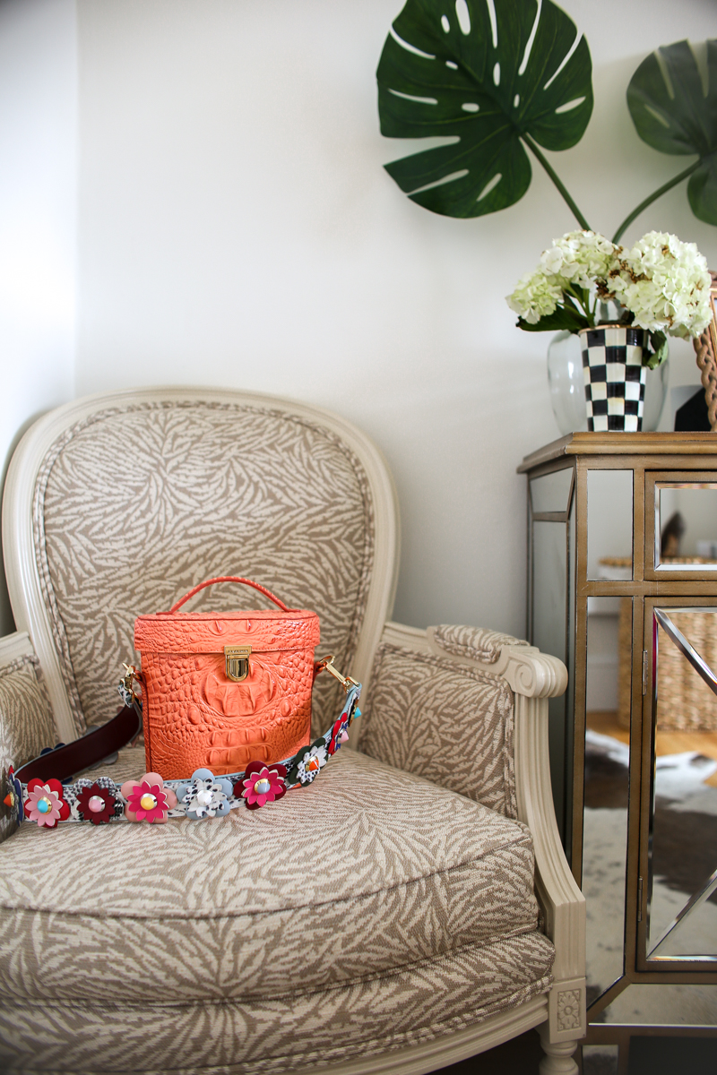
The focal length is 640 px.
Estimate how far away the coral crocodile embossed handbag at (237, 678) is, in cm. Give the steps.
Endpoints: (223, 577), (223, 774)
Real size ≈ 27.5 cm
Size in the image = 774 - 577 = 197 px
Depth = focal length * real size / size in the image = 640 * 27.5 / 197 = 89.3 cm
